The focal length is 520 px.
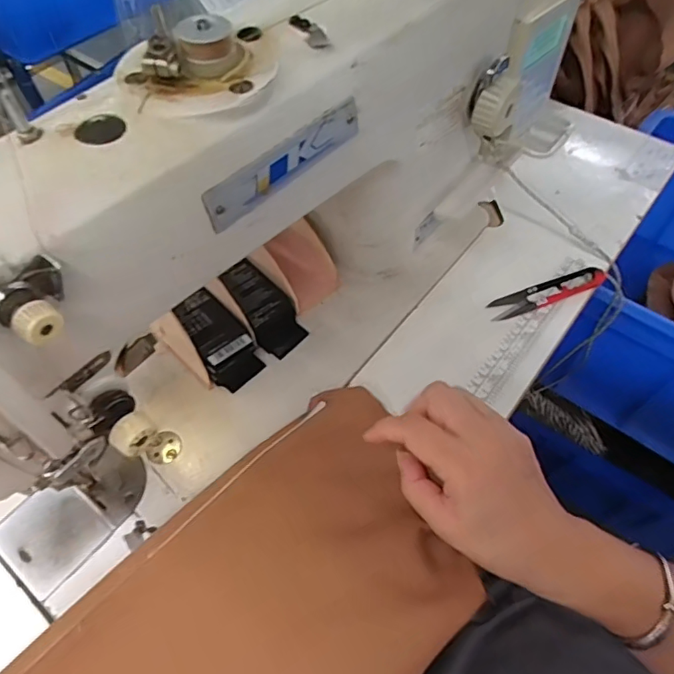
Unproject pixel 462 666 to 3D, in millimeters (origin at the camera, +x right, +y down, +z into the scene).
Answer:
(94, 248, 393)

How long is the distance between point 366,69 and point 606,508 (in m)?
0.81

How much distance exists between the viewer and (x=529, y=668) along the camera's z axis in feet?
1.36

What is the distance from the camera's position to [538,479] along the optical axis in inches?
12.94

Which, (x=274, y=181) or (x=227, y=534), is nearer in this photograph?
(x=274, y=181)

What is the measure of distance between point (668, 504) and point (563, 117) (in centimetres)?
56.6

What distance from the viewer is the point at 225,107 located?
23.7 cm

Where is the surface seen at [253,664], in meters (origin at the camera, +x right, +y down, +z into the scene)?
(-0.047, 0.183, 0.292)

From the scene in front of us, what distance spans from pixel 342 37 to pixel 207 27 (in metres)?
0.07

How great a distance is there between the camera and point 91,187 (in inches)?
8.36

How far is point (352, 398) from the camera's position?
39.1cm

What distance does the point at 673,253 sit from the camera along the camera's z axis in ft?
2.63

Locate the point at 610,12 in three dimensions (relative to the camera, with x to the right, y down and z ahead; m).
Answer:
(0.318, -0.377, 0.609)

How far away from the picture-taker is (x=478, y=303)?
1.451 ft

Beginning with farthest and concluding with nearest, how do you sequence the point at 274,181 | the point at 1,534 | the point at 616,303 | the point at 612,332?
the point at 612,332, the point at 616,303, the point at 1,534, the point at 274,181

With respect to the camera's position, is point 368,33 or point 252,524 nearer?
point 368,33

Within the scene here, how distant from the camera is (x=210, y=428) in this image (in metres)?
0.39

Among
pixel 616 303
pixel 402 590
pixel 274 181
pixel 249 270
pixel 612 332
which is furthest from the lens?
pixel 612 332

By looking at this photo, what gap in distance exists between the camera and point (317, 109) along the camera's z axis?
269 mm

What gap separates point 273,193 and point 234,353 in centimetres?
14.5

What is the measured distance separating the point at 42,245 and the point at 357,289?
28.7 cm

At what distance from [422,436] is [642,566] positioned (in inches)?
6.11

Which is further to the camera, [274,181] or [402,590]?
[402,590]
